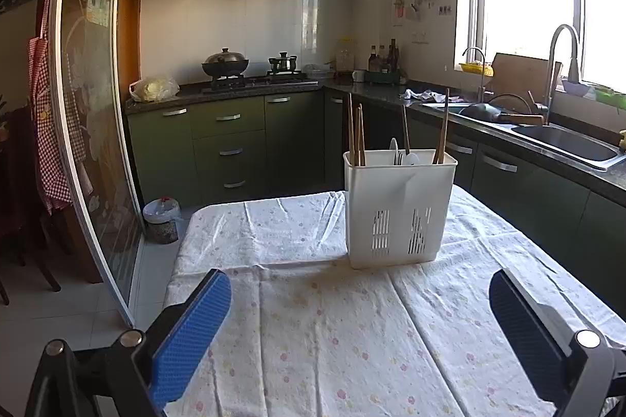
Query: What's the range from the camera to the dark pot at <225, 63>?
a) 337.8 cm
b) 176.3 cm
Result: b)
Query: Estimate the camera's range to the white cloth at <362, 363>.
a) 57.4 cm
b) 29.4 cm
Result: b)
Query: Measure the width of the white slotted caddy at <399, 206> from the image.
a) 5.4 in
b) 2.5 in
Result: a)
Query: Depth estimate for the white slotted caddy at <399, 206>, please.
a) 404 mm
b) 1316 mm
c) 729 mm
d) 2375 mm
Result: a)
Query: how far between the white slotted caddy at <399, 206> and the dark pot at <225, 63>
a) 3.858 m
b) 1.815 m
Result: b)
